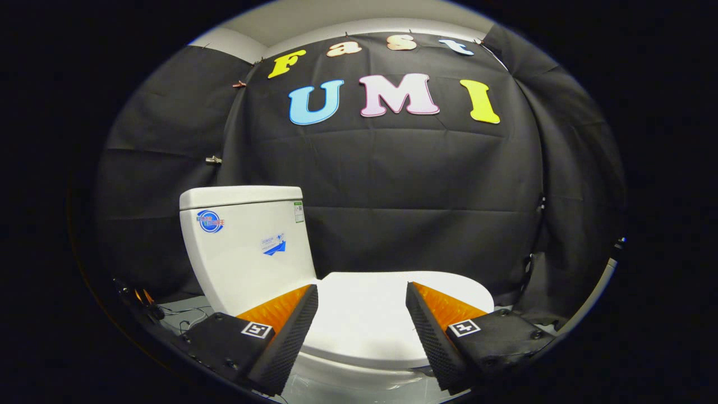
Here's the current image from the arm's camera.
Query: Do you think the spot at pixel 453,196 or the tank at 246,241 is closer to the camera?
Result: the tank at 246,241
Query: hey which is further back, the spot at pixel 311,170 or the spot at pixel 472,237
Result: the spot at pixel 311,170
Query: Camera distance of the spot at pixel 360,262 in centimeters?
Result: approximately 79.2 cm
